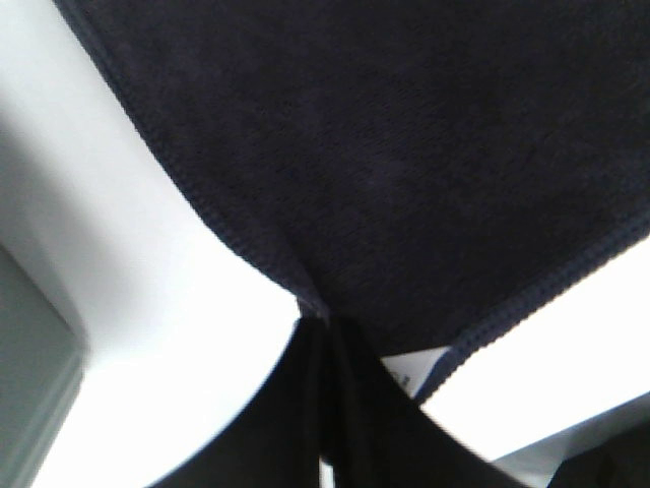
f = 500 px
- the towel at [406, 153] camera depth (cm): 20.0
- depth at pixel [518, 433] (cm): 27.9
